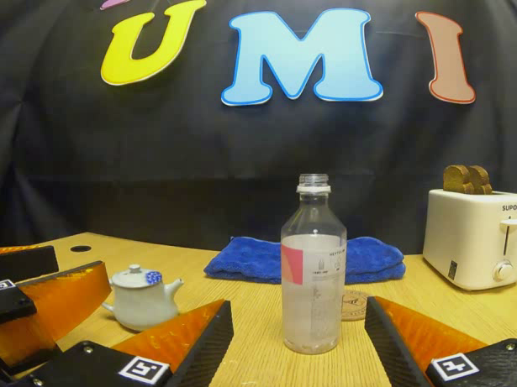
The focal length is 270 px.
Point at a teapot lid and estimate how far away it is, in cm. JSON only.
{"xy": [136, 276], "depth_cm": 23.6}
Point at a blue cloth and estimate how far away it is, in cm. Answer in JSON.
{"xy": [248, 259], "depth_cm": 45.5}
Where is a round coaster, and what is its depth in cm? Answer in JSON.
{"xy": [352, 308], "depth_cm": 31.4}
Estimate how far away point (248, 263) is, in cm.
44.0
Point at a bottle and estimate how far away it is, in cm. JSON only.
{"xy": [312, 232], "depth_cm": 20.9}
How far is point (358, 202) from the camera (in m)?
0.550
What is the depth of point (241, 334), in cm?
25.7
